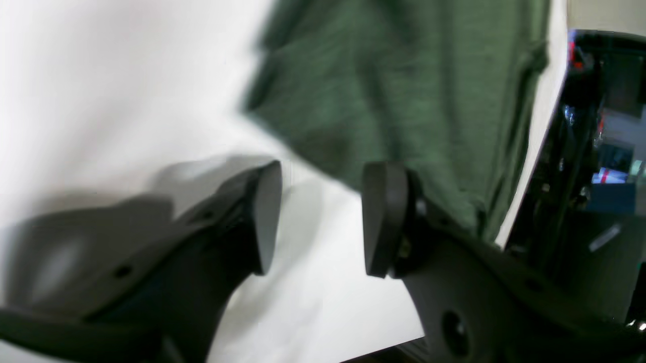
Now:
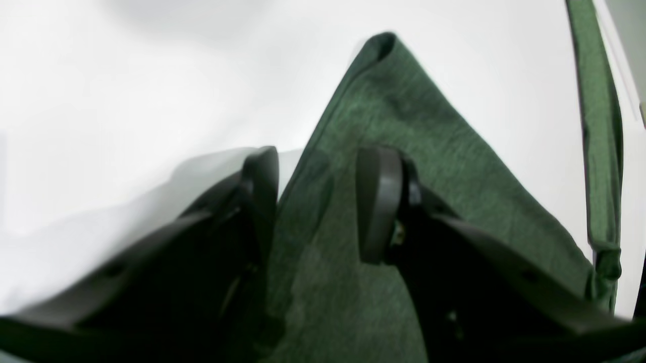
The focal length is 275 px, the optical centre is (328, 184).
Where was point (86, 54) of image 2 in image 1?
out of view
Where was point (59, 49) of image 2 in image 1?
out of view
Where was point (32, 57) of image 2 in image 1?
out of view
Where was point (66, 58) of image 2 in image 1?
out of view
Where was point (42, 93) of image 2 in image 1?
out of view
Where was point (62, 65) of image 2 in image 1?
out of view
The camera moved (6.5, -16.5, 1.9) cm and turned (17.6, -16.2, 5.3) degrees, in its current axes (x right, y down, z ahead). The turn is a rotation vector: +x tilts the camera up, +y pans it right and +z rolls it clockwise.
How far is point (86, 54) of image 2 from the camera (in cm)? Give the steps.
In image 1: out of view, so can't triangulate
Depth ≈ 9.6 cm
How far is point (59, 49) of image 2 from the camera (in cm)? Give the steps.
In image 1: out of view, so can't triangulate
Depth ≈ 9.2 cm
